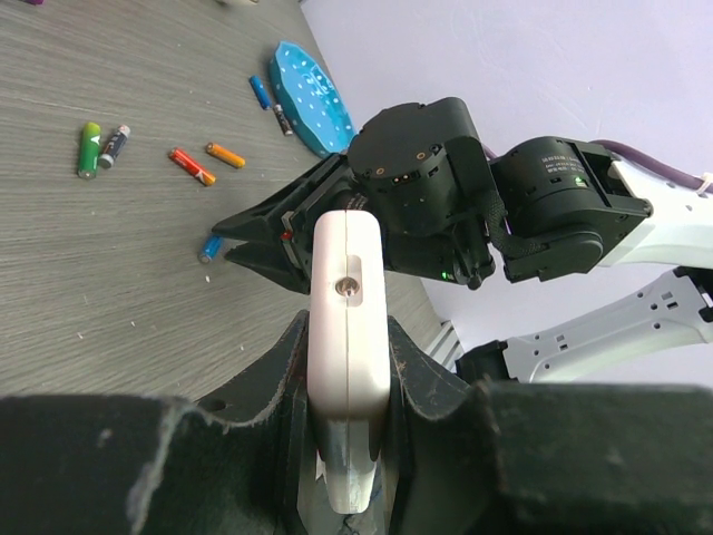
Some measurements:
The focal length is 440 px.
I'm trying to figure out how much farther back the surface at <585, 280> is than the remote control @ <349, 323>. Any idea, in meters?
0.67m.
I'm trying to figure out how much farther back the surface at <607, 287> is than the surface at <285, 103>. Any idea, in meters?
0.18m.
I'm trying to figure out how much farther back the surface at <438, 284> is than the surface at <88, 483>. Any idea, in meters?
0.82m.
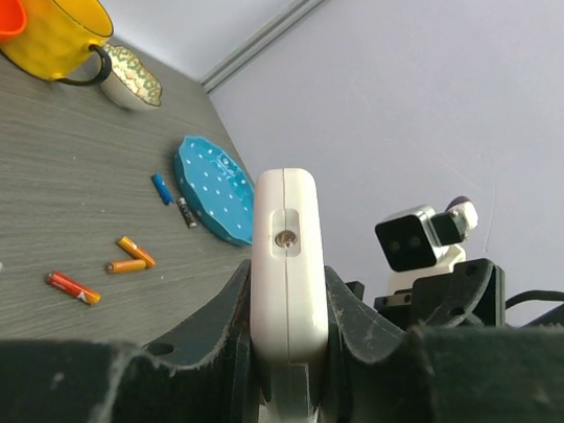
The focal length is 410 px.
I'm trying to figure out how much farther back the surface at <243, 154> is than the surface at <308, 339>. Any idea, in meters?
0.79m.
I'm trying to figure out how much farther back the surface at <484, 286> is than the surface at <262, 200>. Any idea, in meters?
0.11m.
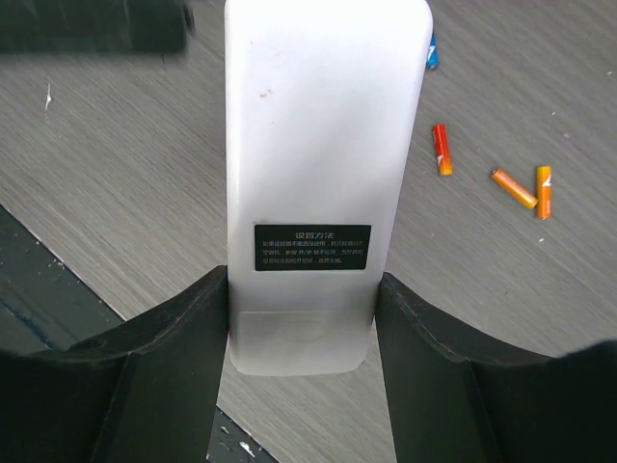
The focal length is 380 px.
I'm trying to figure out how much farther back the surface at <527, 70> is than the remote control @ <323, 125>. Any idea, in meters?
0.22m.
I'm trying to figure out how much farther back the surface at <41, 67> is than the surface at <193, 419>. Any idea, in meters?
0.24m.
